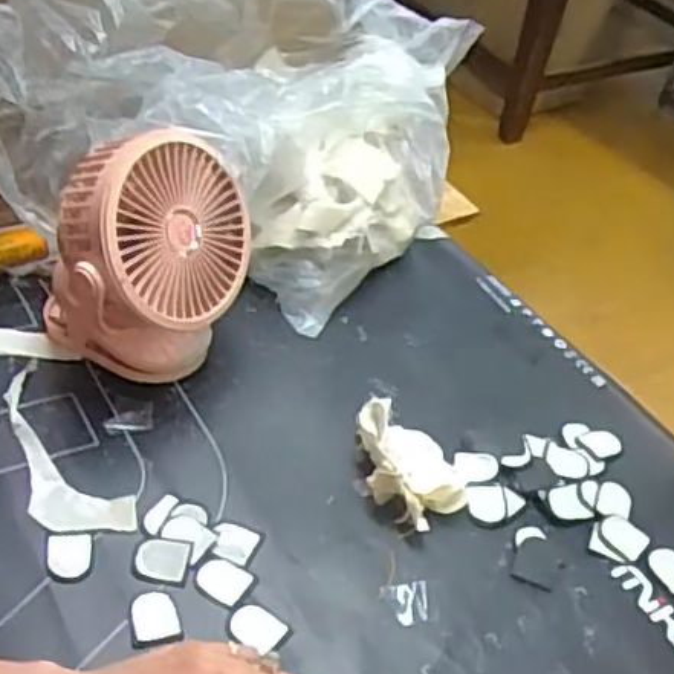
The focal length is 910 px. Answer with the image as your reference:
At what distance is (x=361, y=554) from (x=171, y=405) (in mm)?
172

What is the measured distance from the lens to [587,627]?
543 mm

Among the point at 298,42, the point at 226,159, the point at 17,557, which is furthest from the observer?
the point at 298,42

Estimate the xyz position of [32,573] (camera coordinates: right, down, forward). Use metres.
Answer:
(-0.174, 0.136, 0.525)

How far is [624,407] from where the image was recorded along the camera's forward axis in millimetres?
683

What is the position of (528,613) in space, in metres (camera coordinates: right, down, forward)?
(0.116, 0.168, 0.544)

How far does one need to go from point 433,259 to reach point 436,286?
37 mm

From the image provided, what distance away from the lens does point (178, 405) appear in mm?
638

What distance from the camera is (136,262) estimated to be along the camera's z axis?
57.0 cm

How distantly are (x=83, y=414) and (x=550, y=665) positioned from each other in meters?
0.341

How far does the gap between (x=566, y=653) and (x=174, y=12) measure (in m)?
0.524

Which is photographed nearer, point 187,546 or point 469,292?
point 187,546

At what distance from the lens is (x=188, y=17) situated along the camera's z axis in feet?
2.301

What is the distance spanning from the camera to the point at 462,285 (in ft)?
2.517

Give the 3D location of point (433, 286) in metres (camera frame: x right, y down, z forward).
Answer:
(0.081, -0.042, 0.764)

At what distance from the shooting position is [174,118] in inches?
24.28

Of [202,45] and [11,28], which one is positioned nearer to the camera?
[11,28]

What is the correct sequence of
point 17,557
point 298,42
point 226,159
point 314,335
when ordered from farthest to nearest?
point 298,42
point 314,335
point 226,159
point 17,557

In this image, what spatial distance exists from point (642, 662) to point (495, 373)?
0.793 ft

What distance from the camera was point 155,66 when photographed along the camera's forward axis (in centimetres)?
68.9

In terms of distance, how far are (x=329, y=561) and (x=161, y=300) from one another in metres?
0.194

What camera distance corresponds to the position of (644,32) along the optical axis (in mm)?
2433

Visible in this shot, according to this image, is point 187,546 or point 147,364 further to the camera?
point 147,364
